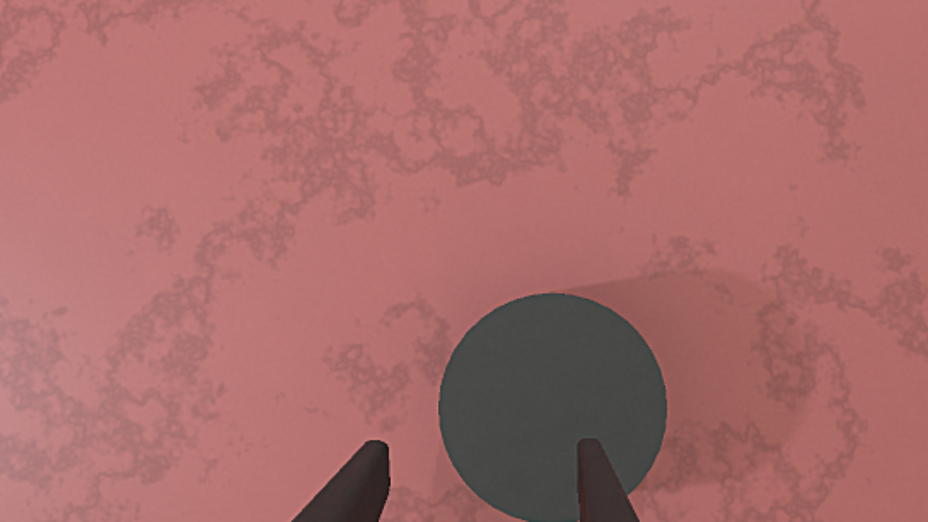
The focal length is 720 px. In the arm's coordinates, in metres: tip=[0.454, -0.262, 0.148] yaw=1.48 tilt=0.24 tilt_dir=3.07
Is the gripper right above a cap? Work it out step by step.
Cap: pixel (548, 403)
Going straight down, the gripper lands at: (503, 409)
Error right in the image: about 0.010 m
Error up in the image: about 0.001 m
Image right, in the arm's axes = (cos(yaw), sin(yaw)) = (cos(1.48), sin(1.48)) = (0.091, 0.996)
Image up, in the arm's axes = (-sin(yaw), cos(yaw)) = (-0.996, 0.091)
Move = error right * image right + error up * image up = 0.010 * (0.091, 0.996) + 0.001 * (-0.996, 0.091) = (0.000, 0.010) m
New position = tip + move = (0.454, -0.262) + (0.000, 0.010) = (0.454, -0.252) m
Distance to move = sqrt(0.000^2 + 0.010^2) = 0.010 m
Lined up (within 0.02 m)? 0.010 < 0.02, so yes
